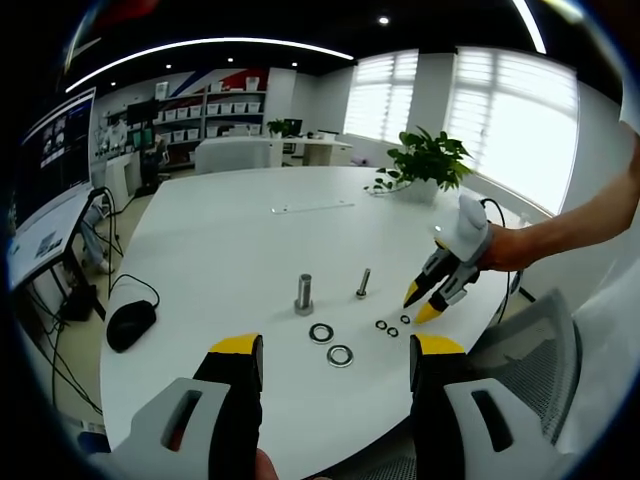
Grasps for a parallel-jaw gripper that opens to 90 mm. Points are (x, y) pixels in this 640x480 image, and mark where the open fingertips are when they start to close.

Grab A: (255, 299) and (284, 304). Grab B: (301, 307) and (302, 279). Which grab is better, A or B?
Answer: B

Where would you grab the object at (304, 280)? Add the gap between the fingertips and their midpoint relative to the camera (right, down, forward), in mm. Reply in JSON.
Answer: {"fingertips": [[290, 291], [318, 296]], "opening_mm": 43, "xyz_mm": [-40, 73, 306]}

